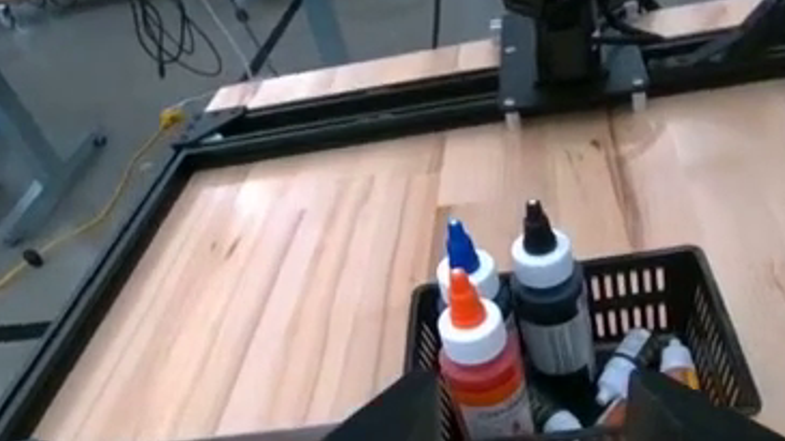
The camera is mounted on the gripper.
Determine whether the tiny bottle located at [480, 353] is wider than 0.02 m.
yes
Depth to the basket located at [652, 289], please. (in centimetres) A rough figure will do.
37 cm
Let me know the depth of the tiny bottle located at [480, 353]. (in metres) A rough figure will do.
0.29 m
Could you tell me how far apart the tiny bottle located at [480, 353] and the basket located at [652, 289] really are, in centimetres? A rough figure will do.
12 cm
